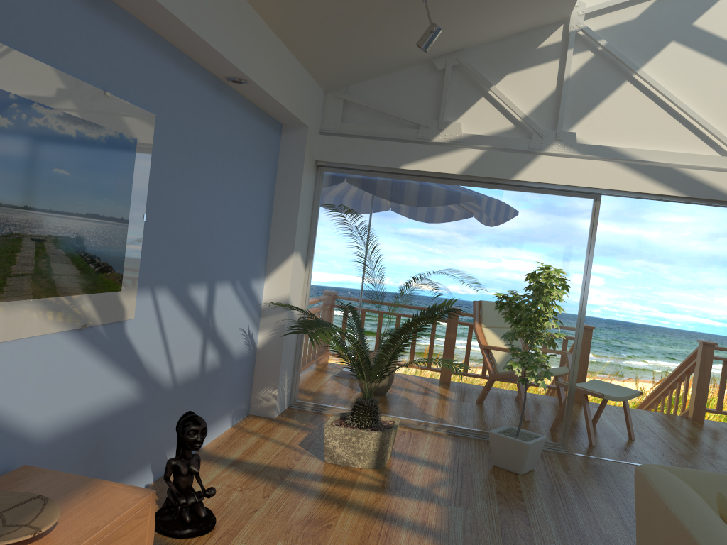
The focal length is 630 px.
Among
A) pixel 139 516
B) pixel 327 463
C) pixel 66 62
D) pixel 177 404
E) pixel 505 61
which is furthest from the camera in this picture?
pixel 505 61

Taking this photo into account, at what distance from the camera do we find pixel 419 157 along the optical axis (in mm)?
4832

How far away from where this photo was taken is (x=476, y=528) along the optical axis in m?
3.23

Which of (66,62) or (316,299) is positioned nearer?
(66,62)

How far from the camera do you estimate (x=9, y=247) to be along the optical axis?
2057 millimetres

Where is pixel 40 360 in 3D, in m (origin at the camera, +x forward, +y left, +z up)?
(2.30, 1.18, -0.32)

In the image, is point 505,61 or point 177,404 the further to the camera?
point 505,61

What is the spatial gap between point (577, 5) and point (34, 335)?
4.28m

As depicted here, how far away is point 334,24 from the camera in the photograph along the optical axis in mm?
3791

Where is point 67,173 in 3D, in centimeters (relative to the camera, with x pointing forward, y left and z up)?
(230, 108, 36)

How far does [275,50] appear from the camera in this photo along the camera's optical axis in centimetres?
376

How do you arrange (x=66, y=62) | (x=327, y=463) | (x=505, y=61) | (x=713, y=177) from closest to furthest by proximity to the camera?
(x=66, y=62) → (x=327, y=463) → (x=713, y=177) → (x=505, y=61)

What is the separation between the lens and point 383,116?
16.3 ft

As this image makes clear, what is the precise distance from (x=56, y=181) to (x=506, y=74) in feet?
11.7

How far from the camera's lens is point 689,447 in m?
5.37

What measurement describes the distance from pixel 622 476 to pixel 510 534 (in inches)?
61.2

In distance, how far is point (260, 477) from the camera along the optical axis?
356 centimetres

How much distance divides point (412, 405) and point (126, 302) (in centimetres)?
278

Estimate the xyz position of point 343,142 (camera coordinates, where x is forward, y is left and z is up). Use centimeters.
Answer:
(492, 15, 102)

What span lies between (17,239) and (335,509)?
2042mm

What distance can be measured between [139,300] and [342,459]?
1.69 metres

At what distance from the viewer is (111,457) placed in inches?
113

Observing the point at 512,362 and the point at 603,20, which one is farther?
the point at 603,20
